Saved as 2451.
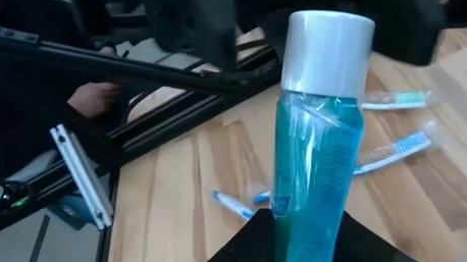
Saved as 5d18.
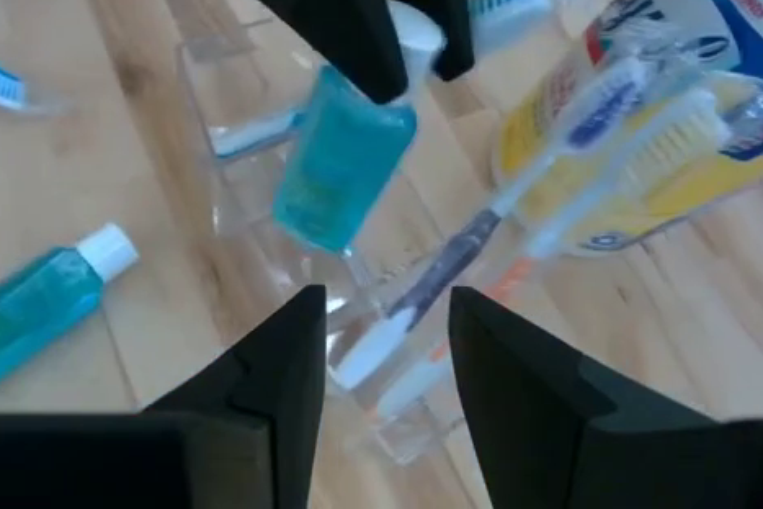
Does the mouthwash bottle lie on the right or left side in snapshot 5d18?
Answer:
left
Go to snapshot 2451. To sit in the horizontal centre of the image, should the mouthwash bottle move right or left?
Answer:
left
